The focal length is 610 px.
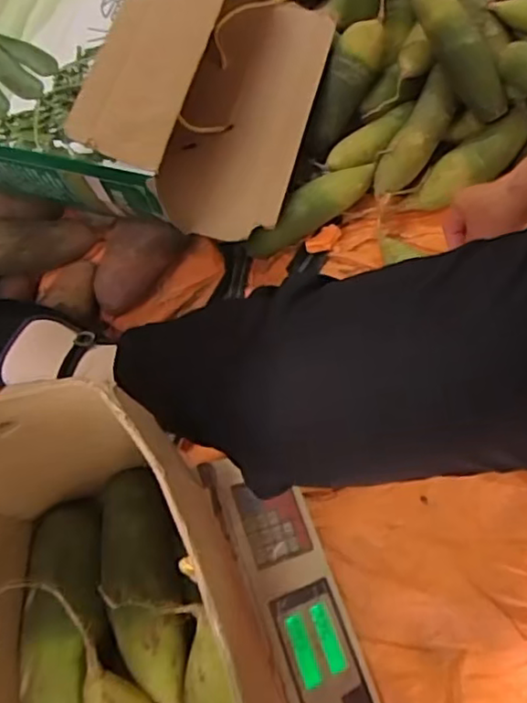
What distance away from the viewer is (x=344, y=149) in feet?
2.466

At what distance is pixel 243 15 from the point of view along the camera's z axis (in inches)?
30.16

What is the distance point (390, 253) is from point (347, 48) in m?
0.288

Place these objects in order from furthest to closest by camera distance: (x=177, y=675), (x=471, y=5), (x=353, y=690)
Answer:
(x=471, y=5) → (x=353, y=690) → (x=177, y=675)

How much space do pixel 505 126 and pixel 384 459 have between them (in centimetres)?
55.7

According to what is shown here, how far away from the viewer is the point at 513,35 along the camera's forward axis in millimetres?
682

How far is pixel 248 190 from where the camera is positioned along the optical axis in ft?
2.345

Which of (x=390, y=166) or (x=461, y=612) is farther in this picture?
(x=390, y=166)

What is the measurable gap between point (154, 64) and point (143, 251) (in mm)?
224

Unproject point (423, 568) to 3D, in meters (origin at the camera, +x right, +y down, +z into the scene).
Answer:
(0.156, 0.202, 0.616)

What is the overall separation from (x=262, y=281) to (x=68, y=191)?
0.254 metres

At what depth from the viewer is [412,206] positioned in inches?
29.41

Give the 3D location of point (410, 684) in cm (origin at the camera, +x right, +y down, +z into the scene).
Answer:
(13.7, 29.6, 60.3)

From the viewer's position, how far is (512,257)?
33.4 cm

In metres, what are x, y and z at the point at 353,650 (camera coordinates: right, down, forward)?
(0.087, 0.269, 0.611)

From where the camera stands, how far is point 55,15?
24.98 inches

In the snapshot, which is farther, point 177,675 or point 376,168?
point 376,168

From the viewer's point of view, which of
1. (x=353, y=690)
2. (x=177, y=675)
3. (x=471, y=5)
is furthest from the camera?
(x=471, y=5)

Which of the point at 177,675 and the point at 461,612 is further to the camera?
the point at 461,612

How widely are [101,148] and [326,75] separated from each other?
33.8cm

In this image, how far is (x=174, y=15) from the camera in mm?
602

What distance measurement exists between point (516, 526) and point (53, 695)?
1.364ft

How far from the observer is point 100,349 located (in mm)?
630
